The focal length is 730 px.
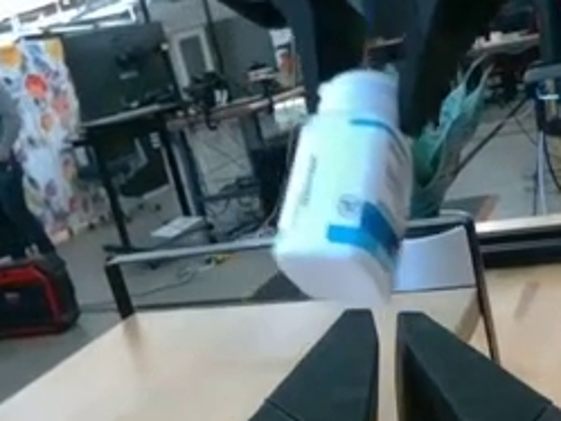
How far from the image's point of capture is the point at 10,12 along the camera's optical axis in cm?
450.0

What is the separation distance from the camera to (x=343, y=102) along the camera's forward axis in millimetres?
258

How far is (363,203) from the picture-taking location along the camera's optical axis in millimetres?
243

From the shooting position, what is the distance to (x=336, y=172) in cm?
24.7

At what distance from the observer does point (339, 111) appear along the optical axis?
0.257 meters

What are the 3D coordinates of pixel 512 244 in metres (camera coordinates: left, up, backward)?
(-0.197, -0.029, -0.610)

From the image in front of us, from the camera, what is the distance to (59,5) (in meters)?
4.597

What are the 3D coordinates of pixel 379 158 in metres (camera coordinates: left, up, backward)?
(-0.034, 0.018, -0.251)

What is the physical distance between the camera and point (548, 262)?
1.866 ft

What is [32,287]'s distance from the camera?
3.143 m

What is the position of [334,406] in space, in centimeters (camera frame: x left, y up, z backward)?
(-0.6, -2.0, -7.3)

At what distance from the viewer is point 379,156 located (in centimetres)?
25.1
